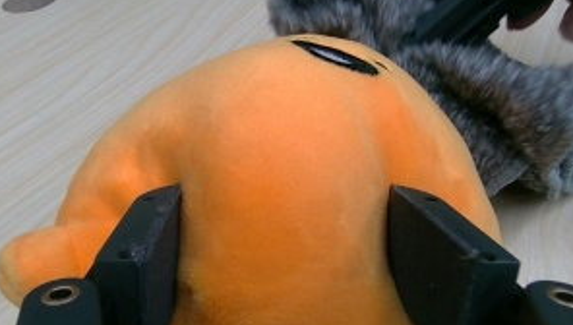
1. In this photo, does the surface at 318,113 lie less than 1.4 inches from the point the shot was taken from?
No
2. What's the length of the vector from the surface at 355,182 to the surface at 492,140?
3.9 inches
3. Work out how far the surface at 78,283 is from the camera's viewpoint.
2.4 inches
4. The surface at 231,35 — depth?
12.8 inches
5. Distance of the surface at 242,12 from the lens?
13.8 inches
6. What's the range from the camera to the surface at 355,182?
3.5 inches
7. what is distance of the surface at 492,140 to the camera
6.5 inches
